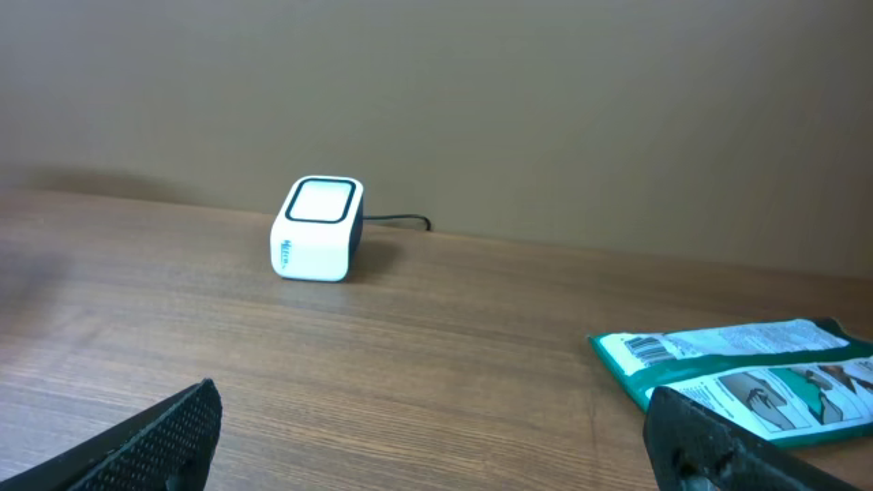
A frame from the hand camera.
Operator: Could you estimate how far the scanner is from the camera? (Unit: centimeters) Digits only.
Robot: 49.2
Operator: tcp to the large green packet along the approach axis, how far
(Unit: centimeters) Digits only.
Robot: 23.2
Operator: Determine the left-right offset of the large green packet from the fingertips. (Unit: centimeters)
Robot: right 26.1
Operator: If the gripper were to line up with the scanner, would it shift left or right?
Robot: left
